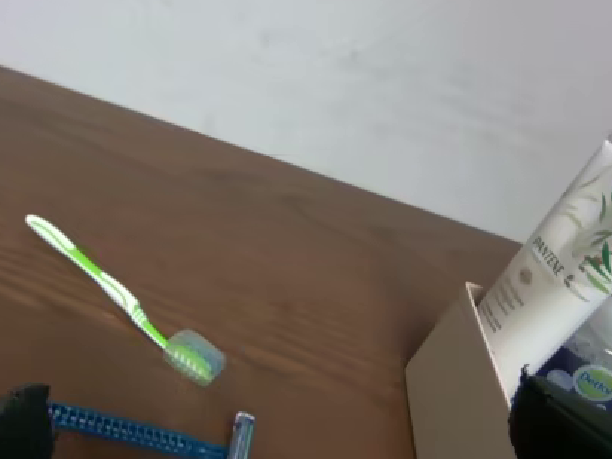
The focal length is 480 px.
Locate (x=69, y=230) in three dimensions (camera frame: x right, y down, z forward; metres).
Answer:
(-0.183, 0.001, 0.359)

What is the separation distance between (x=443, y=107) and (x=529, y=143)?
0.12m

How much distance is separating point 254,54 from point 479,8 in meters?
0.25

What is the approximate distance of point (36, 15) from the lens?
0.52 metres

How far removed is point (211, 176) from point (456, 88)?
30.0 cm

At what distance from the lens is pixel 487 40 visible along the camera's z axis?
21.46 inches

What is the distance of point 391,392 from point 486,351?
0.10 metres

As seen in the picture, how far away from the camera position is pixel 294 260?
1.442ft

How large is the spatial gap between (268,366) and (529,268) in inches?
6.80

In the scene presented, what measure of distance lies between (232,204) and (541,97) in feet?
1.25

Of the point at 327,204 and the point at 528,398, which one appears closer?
the point at 528,398

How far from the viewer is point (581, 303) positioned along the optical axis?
255 mm

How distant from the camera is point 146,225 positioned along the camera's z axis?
40.2cm

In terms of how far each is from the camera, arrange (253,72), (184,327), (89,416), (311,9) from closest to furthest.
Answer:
(89,416) → (184,327) → (311,9) → (253,72)

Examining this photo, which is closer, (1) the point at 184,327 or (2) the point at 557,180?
(1) the point at 184,327

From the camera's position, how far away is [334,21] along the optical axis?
532 millimetres

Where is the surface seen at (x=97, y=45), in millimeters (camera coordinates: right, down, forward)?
(-242, -213, 542)

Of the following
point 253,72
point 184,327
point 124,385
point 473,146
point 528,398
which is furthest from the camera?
point 473,146

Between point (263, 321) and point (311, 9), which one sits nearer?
point (263, 321)

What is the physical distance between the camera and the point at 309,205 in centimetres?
54.1

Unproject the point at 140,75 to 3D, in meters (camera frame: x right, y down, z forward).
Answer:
(-0.197, -0.183, 0.560)

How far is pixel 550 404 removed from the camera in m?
0.09

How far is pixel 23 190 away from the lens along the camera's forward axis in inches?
14.85
